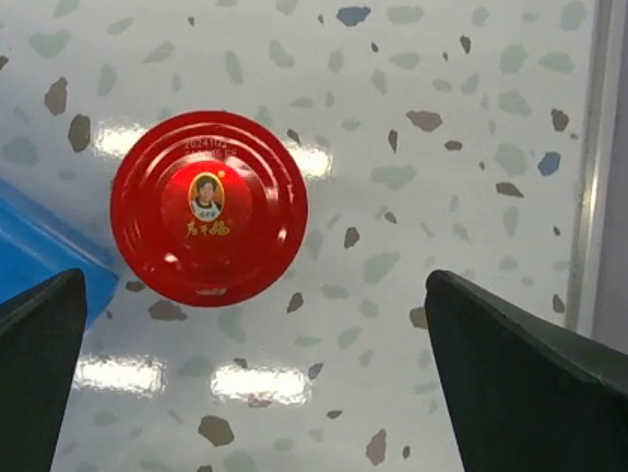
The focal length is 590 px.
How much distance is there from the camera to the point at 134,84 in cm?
31.4

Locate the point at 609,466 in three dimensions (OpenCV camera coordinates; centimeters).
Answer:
(3.4, 2.7, 7.2)

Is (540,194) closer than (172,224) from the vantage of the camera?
No

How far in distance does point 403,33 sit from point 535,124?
0.095 m

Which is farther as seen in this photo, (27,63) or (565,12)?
(565,12)

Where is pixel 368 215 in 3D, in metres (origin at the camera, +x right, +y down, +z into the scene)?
(0.031, -0.012, 0.343)

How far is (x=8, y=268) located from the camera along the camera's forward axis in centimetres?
30.5

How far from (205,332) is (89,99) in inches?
5.66

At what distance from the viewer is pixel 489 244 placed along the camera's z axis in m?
0.358

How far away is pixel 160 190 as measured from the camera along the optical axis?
0.188m

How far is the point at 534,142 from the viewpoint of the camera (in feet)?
1.178

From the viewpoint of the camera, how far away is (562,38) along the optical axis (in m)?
0.358

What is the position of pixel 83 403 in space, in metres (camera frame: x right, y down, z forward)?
(-0.128, 0.093, 0.320)

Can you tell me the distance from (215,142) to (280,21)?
16.3cm

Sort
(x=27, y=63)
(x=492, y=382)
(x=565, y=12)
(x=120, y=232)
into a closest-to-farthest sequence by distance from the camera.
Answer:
(x=492, y=382) → (x=120, y=232) → (x=27, y=63) → (x=565, y=12)

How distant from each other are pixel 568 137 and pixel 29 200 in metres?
0.313

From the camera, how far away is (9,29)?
0.300m

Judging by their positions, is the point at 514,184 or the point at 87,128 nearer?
the point at 87,128

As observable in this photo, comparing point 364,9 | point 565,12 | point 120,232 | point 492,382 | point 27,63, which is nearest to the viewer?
point 492,382

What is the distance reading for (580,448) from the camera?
0.078 m

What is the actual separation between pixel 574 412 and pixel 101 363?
0.947 ft

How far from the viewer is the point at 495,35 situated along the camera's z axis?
0.350 metres

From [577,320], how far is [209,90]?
258 millimetres
